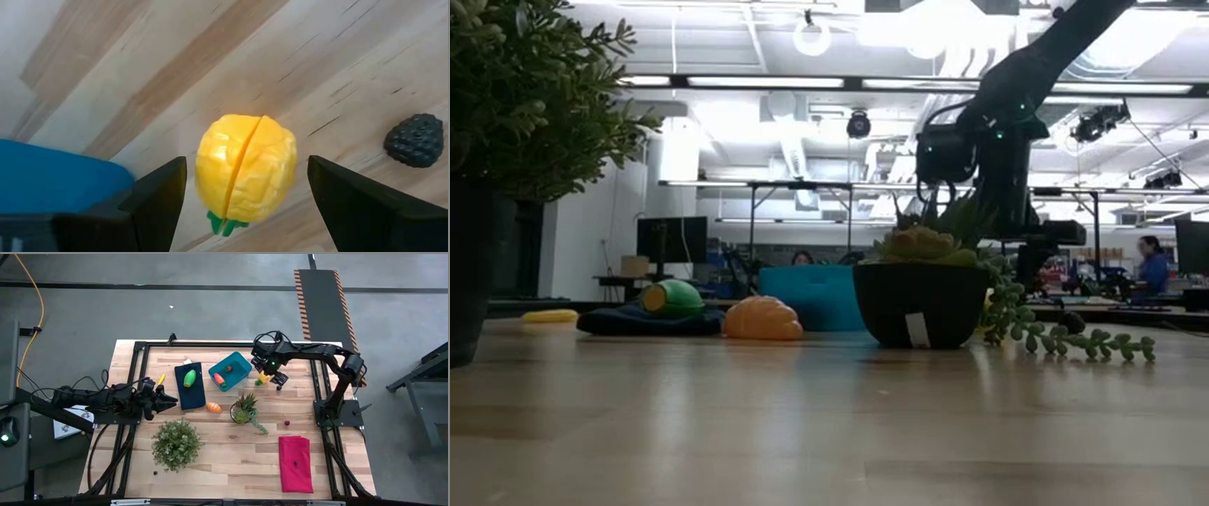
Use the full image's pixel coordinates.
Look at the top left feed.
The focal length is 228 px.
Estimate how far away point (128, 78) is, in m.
0.13
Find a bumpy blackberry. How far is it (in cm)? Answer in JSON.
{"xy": [414, 140], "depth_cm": 10.9}
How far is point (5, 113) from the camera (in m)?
0.14
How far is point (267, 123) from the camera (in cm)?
10.3
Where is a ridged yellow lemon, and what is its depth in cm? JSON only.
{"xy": [244, 173], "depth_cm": 9.1}
